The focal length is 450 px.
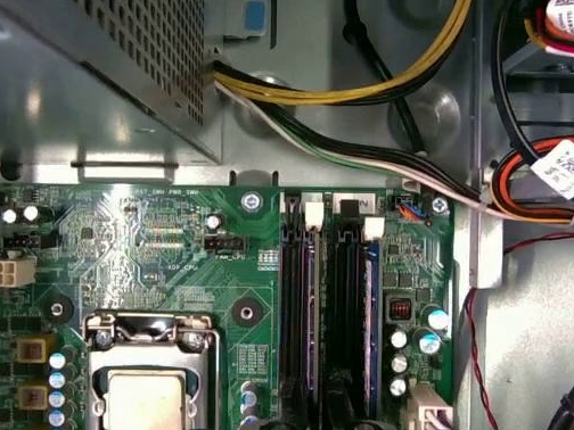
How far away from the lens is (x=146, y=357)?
0.560 feet

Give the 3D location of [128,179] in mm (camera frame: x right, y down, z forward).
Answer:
(-63, -14, 179)

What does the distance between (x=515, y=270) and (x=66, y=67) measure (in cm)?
18.5

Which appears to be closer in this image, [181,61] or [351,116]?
[181,61]

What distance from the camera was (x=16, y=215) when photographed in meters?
0.17

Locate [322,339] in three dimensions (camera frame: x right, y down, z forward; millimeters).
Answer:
(13, 45, 163)

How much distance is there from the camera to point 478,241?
0.18 metres

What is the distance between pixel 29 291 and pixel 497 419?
0.20 meters

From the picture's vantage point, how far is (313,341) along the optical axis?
0.484 feet

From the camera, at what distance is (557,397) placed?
7.51 inches

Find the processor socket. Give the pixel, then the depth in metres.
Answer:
(145,410), 0.170 metres

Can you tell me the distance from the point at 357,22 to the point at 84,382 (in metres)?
0.18

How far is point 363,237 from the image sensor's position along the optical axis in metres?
0.16

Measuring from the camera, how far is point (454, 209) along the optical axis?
0.597 feet

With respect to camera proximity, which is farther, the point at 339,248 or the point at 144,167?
the point at 144,167

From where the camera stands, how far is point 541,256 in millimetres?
190

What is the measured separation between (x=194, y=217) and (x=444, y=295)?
0.10 meters

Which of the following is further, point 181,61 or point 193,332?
point 193,332
